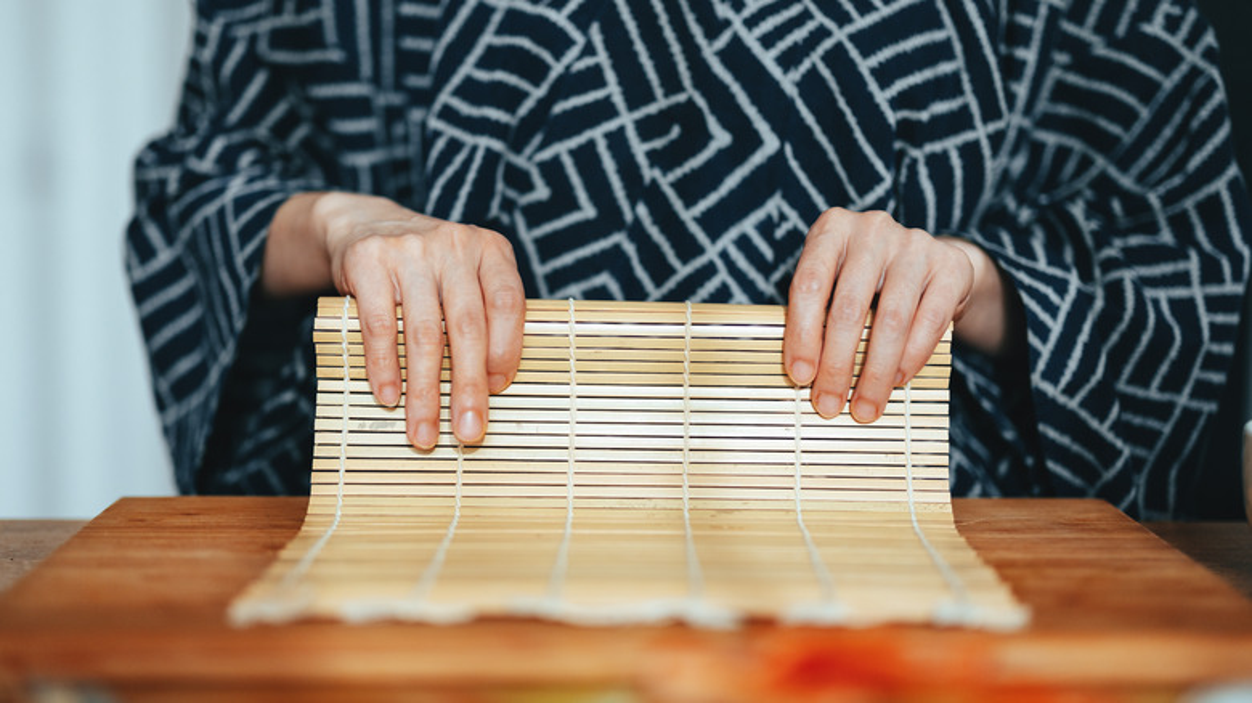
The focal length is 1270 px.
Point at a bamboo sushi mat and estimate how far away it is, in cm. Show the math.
Position in the image: (634, 491)
Opposite edges: (313, 485), (943, 491)
Size in the image = √((943 - 313)² + (491 - 485)²) = 630 px
Actual size ≈ 24.0 cm
Depth = focal length · actual size / size in the image = 1270 · 24.0 / 630 = 48.4 cm
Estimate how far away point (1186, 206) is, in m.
0.630
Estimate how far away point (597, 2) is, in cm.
62.4
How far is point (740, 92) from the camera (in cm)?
61.5
